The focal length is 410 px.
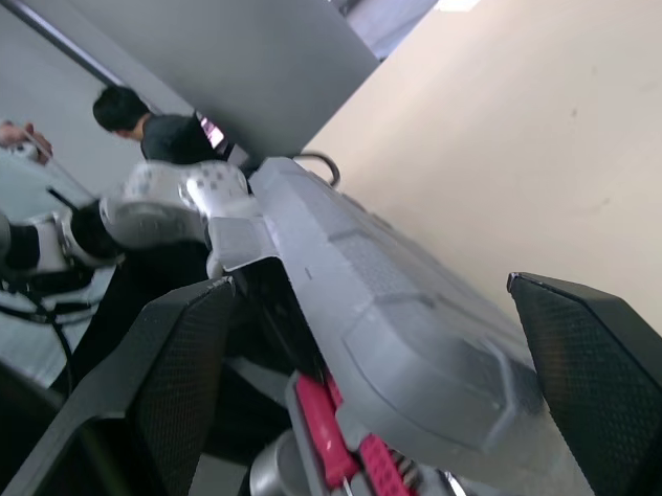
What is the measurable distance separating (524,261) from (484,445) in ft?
0.528

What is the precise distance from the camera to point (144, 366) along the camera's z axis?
0.201 feet

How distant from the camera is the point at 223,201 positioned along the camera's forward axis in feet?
0.954

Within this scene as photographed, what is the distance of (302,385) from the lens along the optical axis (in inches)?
8.68

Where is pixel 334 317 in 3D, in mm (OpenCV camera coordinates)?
(1, 17, 104)

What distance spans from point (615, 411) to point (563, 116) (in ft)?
0.883

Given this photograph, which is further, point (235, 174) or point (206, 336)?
point (235, 174)

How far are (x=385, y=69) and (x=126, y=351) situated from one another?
2.024ft

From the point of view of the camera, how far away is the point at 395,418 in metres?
0.080

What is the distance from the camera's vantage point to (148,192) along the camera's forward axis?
31.9 centimetres

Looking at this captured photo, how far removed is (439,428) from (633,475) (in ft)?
0.101

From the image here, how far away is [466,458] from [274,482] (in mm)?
333

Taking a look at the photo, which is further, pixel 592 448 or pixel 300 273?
pixel 300 273

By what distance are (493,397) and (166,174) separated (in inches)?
12.27

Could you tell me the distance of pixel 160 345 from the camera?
0.065m

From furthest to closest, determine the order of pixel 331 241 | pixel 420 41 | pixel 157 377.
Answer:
pixel 420 41 → pixel 331 241 → pixel 157 377

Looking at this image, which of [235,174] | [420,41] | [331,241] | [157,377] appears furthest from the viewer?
[420,41]

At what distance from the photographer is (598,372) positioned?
0.068 m

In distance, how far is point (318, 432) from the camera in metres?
0.195

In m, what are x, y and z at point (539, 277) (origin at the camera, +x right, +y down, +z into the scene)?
(0.045, 0.006, 0.089)

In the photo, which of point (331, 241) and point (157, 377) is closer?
point (157, 377)

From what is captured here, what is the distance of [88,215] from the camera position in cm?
35.5

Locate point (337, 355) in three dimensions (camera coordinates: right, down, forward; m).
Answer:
(0.002, 0.025, 0.096)
